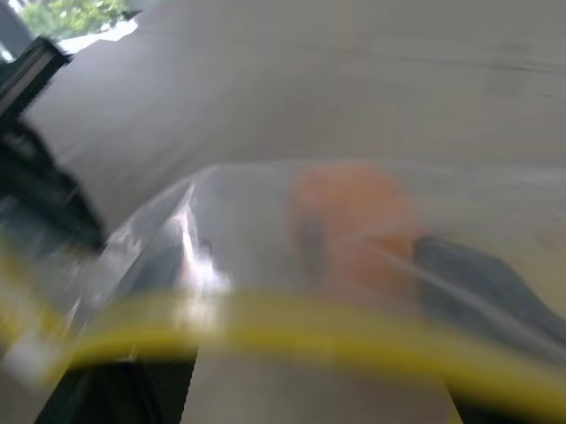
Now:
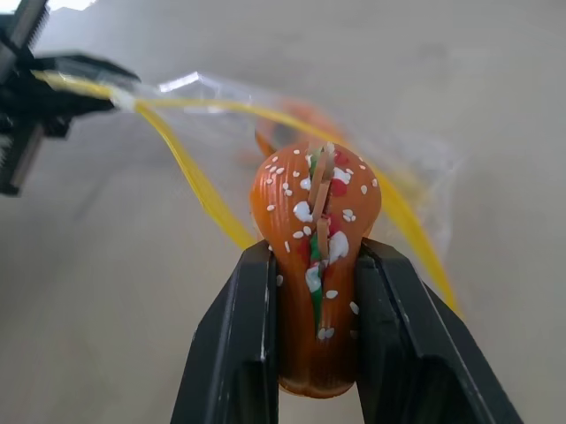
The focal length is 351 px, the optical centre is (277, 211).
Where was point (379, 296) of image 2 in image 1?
on the gripper
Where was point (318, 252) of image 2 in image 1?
moved
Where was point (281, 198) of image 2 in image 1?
moved
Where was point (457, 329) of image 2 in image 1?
on the gripper
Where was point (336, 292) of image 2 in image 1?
moved
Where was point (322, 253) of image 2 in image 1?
moved
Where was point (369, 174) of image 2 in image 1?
moved
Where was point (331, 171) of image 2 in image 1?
moved
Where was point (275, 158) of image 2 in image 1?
moved
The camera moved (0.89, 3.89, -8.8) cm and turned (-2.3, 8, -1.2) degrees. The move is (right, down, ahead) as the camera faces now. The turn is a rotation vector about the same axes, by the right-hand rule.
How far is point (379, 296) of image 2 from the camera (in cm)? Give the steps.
In image 1: it moves with the camera, so can't triangulate
Estimated depth ≈ 6.5 cm
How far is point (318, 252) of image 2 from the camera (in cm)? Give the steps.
In image 1: it moved, so can't triangulate
Estimated depth ≈ 7.2 cm
